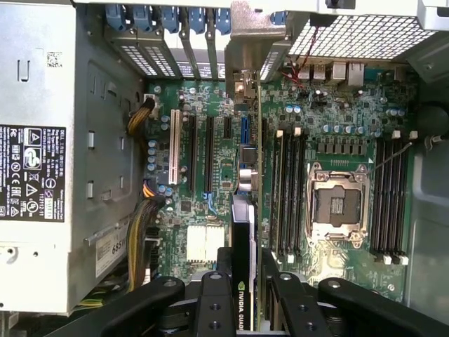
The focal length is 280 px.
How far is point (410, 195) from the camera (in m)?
0.332
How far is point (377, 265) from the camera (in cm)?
33.7
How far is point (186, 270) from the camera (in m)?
0.338
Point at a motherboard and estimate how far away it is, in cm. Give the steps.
Position in the image: (330, 133)
Endpoints: (144, 170), (410, 186)
Apparent span = sqrt((410 - 144)^2 + (186 - 170)^2) = 266 px
Physical span: about 32.0 cm
Depth = focal length * physical span / apparent span = 280 * 32.0 / 266 = 33.7 cm
